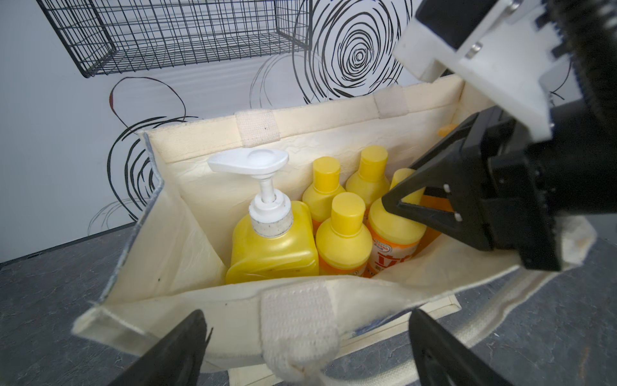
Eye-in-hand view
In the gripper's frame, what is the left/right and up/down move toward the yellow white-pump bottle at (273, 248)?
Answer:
To line the gripper up with the yellow white-pump bottle at (273, 248) in its own frame, it should move 1 in left and 1 in down.
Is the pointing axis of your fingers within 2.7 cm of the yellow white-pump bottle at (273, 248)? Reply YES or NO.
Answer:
NO
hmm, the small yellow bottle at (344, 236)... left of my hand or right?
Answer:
Looks like right.
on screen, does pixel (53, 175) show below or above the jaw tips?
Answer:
In the shot, pixel (53, 175) is above the jaw tips.
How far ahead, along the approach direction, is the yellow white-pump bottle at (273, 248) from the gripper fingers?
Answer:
The yellow white-pump bottle at (273, 248) is 3 in ahead.
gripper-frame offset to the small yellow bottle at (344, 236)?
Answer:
In the end effector's own frame, reaching the small yellow bottle at (344, 236) takes a move of 1 in right, 1 in down and 4 in forward.
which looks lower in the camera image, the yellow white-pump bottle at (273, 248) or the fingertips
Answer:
The fingertips are lower in the camera image.
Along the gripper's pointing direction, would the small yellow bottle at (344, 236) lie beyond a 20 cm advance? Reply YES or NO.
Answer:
NO
